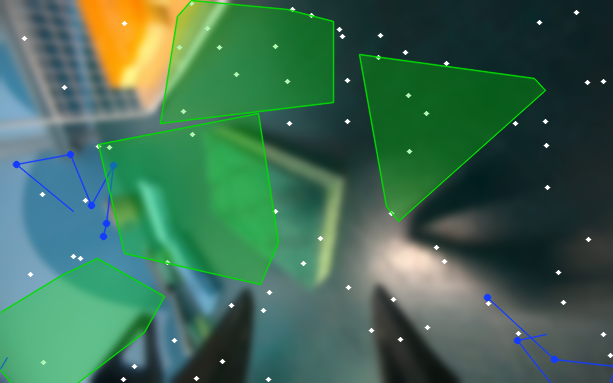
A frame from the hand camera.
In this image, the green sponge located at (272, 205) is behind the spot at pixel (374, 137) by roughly 3.2 centimeters.
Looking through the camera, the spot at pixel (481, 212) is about 8.2 centimeters away.
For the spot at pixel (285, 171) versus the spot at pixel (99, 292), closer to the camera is the spot at pixel (285, 171).
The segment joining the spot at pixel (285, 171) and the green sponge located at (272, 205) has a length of 2.5 centimeters.
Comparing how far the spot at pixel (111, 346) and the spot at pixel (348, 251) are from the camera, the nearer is the spot at pixel (348, 251).
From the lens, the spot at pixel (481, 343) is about 9.6 centimeters away.
